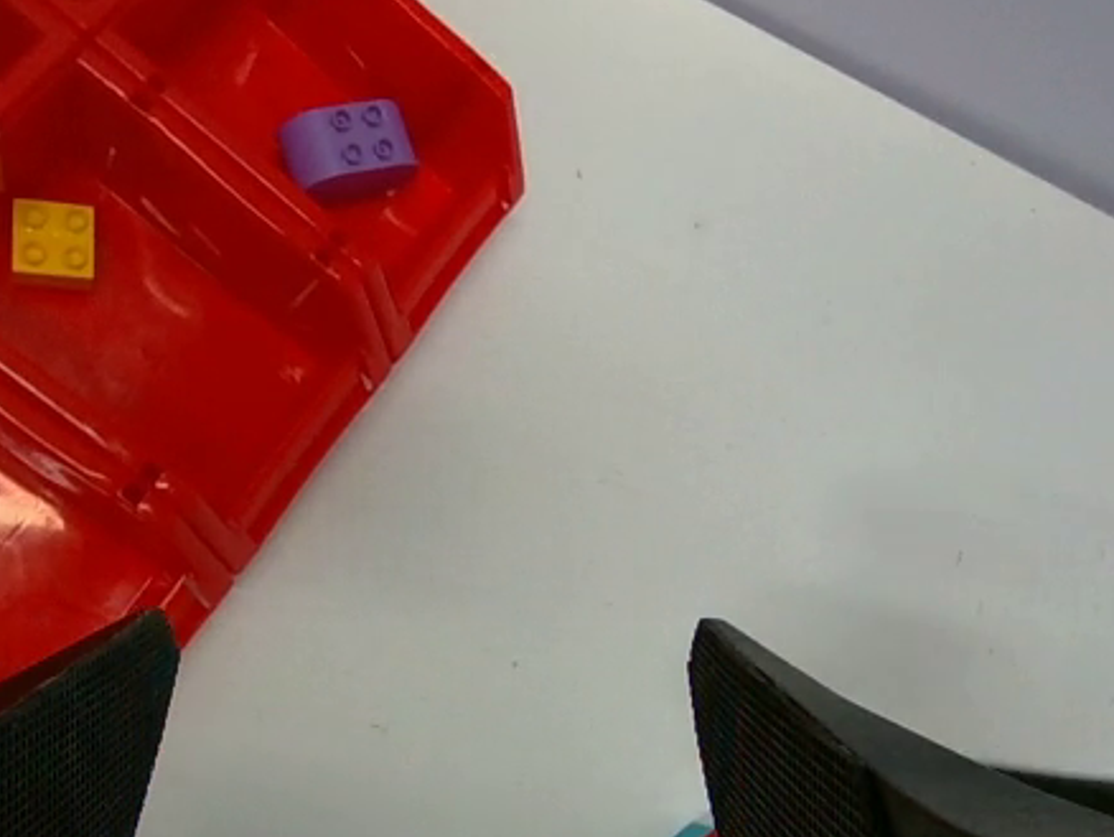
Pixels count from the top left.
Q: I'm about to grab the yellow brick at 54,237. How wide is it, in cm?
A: 3.0
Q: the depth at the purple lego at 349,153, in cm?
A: 44.7
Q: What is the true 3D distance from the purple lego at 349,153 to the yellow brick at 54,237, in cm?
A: 13.2
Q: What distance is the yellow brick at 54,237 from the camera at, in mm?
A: 408
